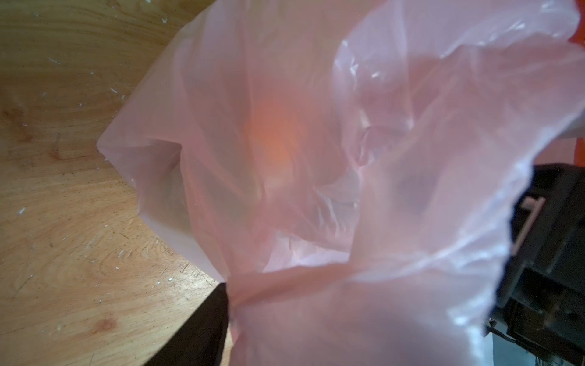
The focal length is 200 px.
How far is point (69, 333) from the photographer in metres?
0.172

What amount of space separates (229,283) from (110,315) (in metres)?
0.181

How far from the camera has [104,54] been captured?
172 mm

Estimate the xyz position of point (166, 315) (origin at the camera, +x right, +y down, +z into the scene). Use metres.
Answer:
(-0.128, 0.127, 0.200)

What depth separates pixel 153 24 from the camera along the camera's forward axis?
0.185 metres

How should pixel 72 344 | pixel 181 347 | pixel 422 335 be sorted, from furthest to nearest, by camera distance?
pixel 72 344 > pixel 422 335 > pixel 181 347

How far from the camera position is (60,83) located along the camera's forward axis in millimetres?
163

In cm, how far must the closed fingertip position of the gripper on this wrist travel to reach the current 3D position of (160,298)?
17.7

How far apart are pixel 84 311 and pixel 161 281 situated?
5.7 cm

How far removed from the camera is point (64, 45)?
16.3cm

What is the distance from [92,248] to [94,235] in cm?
1.1

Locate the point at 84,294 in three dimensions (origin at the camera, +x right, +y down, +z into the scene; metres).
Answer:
(-0.181, 0.094, 0.175)

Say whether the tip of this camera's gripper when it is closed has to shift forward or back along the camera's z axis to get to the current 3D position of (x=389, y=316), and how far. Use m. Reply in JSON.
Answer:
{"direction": "back", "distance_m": 0.022}

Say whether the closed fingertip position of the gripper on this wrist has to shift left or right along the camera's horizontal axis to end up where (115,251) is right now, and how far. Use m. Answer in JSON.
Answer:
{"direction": "left", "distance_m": 0.161}

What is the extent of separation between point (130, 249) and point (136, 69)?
151mm

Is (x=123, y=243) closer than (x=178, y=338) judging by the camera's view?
No

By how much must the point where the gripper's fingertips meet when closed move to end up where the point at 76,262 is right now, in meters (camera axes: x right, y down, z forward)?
(-0.184, 0.017, 0.078)

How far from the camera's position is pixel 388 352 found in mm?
78

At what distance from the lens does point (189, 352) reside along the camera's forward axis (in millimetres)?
61

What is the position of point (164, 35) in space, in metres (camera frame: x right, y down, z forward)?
(-0.122, -0.120, 0.188)

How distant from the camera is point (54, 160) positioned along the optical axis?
163mm

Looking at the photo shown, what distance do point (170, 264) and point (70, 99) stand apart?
0.507 feet

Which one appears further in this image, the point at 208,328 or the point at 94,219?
the point at 94,219

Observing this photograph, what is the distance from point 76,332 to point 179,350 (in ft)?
0.677

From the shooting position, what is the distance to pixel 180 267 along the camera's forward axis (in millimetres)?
203

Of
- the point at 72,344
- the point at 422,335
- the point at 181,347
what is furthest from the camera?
the point at 72,344

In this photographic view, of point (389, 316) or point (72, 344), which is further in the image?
point (72, 344)
